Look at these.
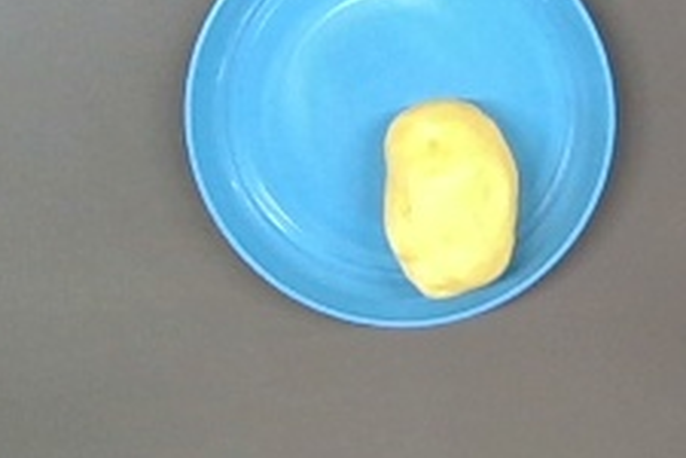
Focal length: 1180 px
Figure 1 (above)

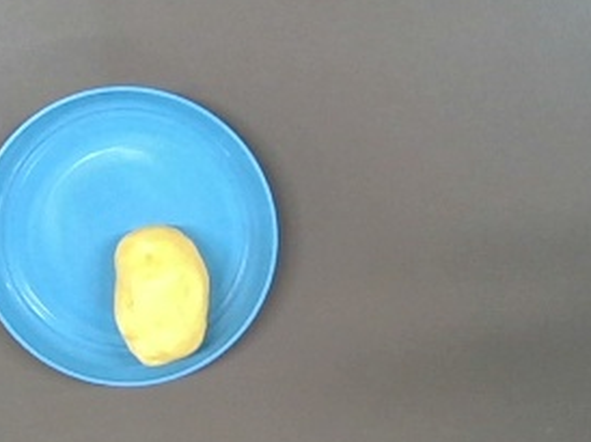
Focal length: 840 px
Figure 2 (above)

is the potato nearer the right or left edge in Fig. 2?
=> Left
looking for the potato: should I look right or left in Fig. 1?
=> Right
